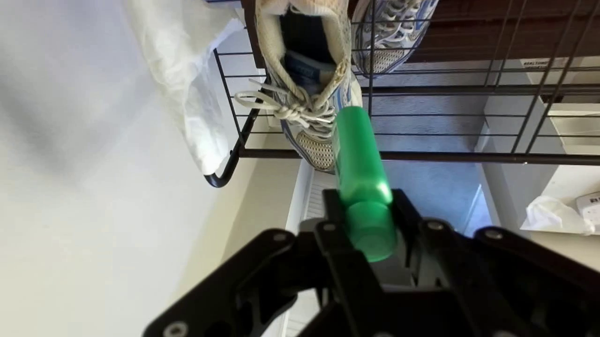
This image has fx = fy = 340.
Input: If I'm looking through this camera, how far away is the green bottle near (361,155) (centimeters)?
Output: 17.1cm
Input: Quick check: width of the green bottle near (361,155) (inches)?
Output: 0.9in
